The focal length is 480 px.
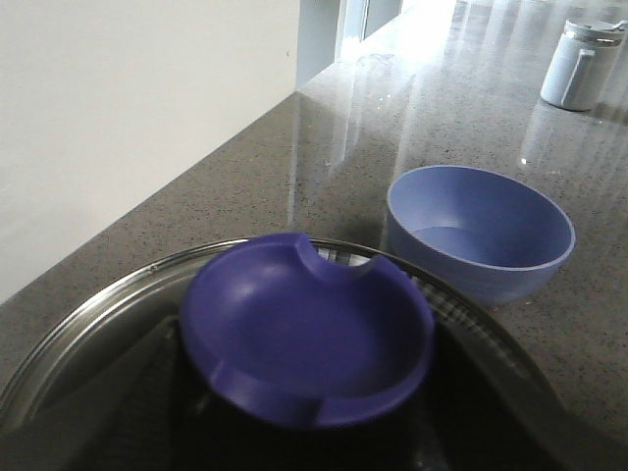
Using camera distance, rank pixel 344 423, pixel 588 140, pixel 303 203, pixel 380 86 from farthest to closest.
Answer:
pixel 380 86 → pixel 588 140 → pixel 303 203 → pixel 344 423

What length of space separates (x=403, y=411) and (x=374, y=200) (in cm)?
39.3

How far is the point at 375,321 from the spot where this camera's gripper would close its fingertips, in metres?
0.019

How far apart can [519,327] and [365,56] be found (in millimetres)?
668

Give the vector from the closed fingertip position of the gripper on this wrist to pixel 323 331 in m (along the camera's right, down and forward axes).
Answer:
(0.003, -0.003, 0.009)

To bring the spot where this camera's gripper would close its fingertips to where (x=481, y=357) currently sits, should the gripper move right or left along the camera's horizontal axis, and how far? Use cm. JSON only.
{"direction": "right", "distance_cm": 3.3}

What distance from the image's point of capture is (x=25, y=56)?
1.042 ft

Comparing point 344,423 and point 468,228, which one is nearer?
point 344,423

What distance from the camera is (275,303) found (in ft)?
0.425

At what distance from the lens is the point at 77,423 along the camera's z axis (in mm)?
70

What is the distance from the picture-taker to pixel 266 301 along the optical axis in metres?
0.130

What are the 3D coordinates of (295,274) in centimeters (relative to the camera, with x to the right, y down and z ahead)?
(-0.5, 1.6, 13.5)

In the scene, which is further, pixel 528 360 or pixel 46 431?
pixel 528 360

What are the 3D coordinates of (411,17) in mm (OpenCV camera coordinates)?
(242, -495, 1214)

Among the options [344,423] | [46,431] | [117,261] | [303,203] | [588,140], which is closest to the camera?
[46,431]

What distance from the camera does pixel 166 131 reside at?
0.479 m

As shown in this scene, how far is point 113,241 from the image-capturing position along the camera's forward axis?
1.368 feet

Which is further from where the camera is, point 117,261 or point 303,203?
point 303,203

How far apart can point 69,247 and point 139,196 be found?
0.088 metres

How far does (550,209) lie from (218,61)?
36.5 cm

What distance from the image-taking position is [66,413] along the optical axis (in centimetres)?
7.3

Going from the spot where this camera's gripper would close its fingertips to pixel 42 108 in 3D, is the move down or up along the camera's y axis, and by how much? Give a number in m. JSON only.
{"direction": "up", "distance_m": 0.108}

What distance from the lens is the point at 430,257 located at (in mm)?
368

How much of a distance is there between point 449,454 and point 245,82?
55.5 cm

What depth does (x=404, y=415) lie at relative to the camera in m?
0.130

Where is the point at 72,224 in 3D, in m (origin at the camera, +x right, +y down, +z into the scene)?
(-0.197, 0.007, 0.395)

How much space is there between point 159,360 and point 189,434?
32mm
